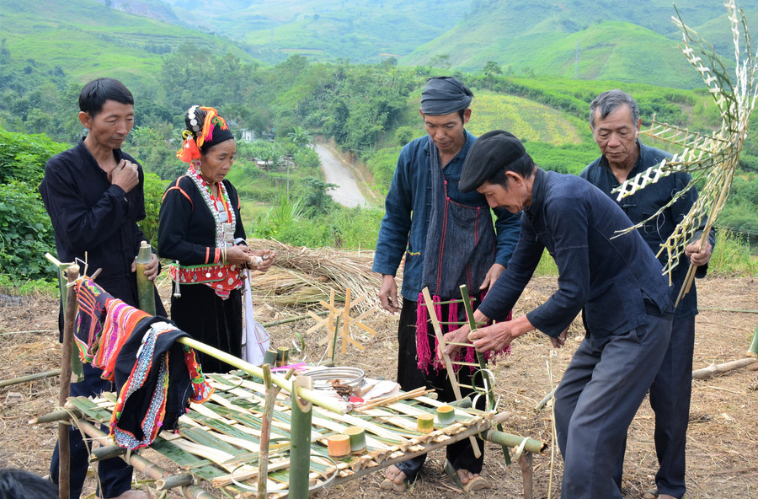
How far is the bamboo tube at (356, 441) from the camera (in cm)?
221.7
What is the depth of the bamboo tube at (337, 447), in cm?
216.4
